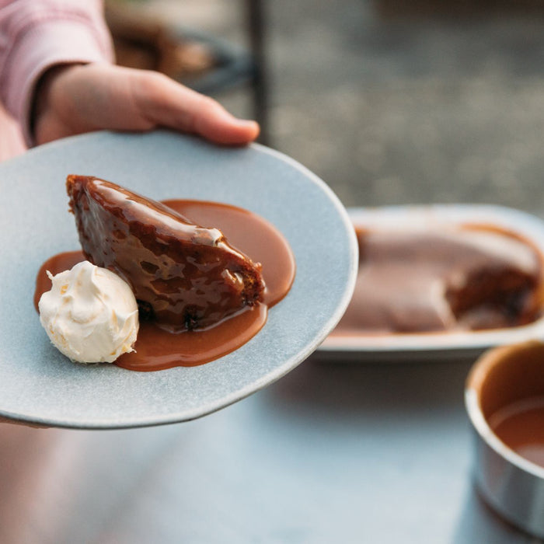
Query: Which is at a greater distance from the camera, pixel [19, 54] or pixel [4, 340]?
Result: Pixel [19, 54].
Query: Range to the pool of toffee sauce located at [225, 330], in centimetres? Round it. Spell it out.
Result: Fifty-four centimetres.
Query: What's the camera's distance to pixel [36, 221], in centimetres? Round it. Spell it out.
Result: Fifty-nine centimetres.
Query: Please tell me the depth of pixel [54, 358] as seen from the camera. Report lengths in centimetres. Round it. Spell it out.
Result: Fifty-three centimetres.
Query: Please compute the straight-line distance between the pool of toffee sauce located at [225, 330] and pixel [54, 358]. Report lengths in centimetres. Round it. Spell it out.
Result: Nine centimetres.
Query: what's the real distance pixel [36, 221] to pixel [19, 54]
Report lengths in centimetres. Round it. Spell it out.
Result: Nineteen centimetres.
